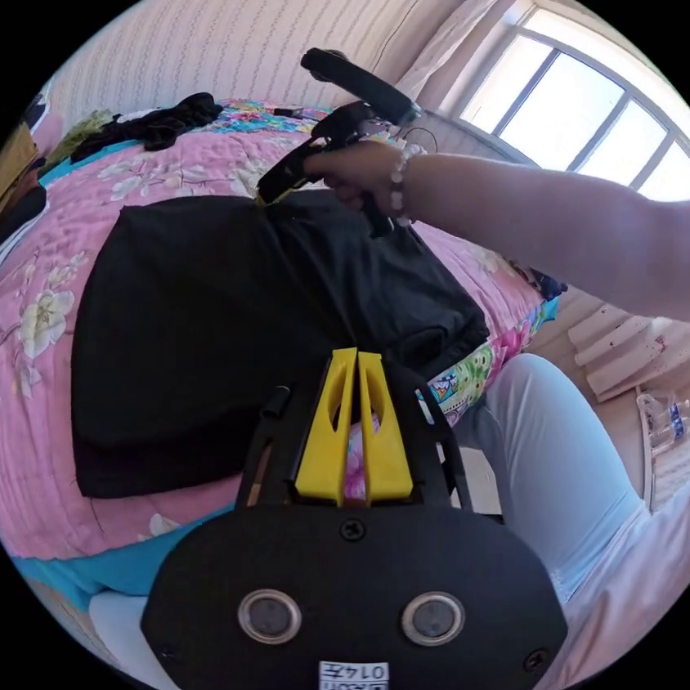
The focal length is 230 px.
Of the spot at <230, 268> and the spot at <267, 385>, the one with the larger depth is the spot at <230, 268>.
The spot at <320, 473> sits 6.4 cm from the camera.
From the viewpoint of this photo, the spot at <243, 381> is 17.5 cm away.
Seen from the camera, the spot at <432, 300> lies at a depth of 29.9 cm.
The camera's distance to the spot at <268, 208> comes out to 29.9 cm.
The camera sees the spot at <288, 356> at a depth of 19.8 cm.
